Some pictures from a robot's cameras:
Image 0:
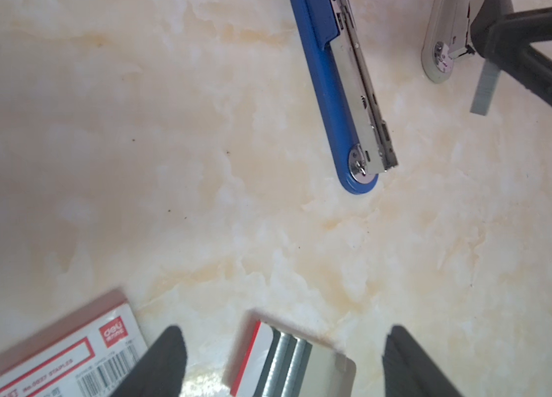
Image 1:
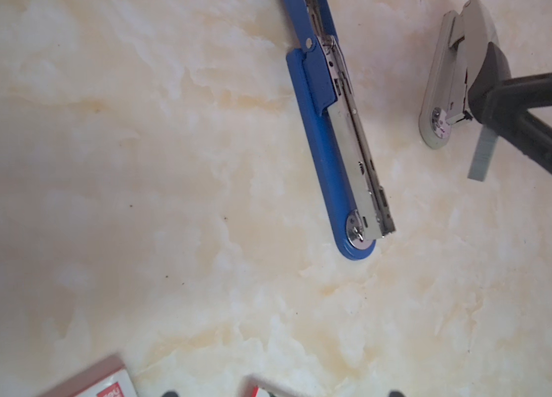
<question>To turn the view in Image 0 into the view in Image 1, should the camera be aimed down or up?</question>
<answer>up</answer>
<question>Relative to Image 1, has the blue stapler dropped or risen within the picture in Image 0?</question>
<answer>risen</answer>
